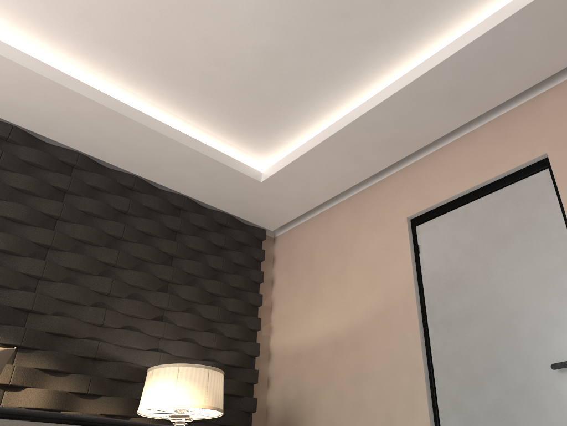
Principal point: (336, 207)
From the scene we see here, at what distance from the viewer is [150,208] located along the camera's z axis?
355 centimetres

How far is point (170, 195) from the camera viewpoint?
3706 millimetres

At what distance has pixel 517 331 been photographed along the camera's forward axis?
257cm

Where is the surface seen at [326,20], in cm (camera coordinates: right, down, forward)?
(-5, -102, 265)

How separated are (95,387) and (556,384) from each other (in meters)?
2.50

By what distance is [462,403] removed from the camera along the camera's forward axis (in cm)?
265

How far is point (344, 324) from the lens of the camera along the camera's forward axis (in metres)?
3.42

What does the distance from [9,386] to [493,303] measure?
2626 millimetres

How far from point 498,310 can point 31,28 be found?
117 inches

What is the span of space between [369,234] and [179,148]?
145cm

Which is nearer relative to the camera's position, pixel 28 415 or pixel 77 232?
pixel 28 415

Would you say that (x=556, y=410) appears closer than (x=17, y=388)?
Yes

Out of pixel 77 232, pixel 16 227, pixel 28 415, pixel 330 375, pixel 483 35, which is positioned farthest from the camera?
pixel 330 375

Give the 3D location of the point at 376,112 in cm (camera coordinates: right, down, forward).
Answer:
(24, -59, 303)

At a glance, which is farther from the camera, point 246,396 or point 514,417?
point 246,396

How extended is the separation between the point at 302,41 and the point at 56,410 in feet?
7.97

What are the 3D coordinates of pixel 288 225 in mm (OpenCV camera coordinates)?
(-431, 154, 4339)

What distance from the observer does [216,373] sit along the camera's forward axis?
275cm

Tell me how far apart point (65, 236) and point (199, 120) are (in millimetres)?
1113

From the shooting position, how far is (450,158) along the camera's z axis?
3.25m

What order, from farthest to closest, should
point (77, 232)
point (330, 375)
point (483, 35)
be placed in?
point (330, 375) → point (77, 232) → point (483, 35)

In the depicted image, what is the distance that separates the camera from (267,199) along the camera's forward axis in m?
3.87

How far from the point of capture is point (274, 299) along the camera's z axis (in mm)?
4111
